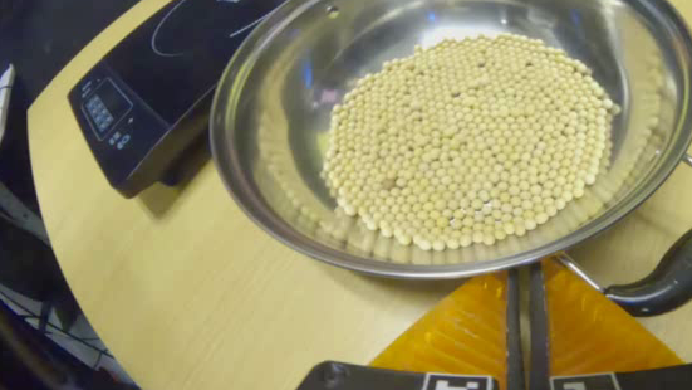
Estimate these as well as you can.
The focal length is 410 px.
Input: Depth-wise, the pot seen at (454, 13) or pixel (302, 342): which comes first?
Output: pixel (302, 342)
Input: Checking: how far is pixel (305, 97) from my camera right now? [cm] Number only.
Output: 25.8
Input: What distance separates pixel (190, 89) from the camera? [cm] Number only.
Output: 28.7
Input: I'd like the distance from the camera to pixel (342, 228). [cm] Number only.
Output: 20.8
Input: What's the range from the camera to pixel (382, 279)? [cm] Number only.
Output: 21.5
Input: Pixel (342, 228) from the pot seen at (454, 13), distance? [cm] Number only.
Output: 18.0
Input: From the camera, how far is pixel (442, 200)? [cm] Number only.
Output: 20.4
